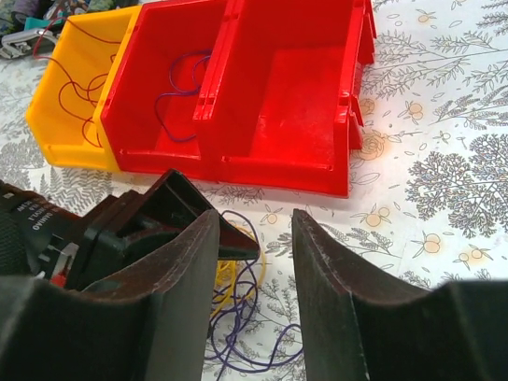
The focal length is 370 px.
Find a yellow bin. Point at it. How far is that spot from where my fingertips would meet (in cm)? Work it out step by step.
Where the fingertips would meet: at (254, 219), depth ≈ 14.9 cm
Yellow bin: at (62, 116), depth ≈ 43.7 cm
Forward = object depth - fingertip depth = 43.7 - 14.9 = 28.8 cm
Right of the fingertips ≈ -23.4 cm
Down from the fingertips ≈ -8.6 cm
Distance = sqrt(forward^2 + right^2 + down^2) = sqrt(28.8^2 + (-23.4)^2 + (-8.6)^2) = 38.1 cm
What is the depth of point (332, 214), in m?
0.317
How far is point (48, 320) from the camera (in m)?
0.035
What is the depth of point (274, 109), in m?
0.375
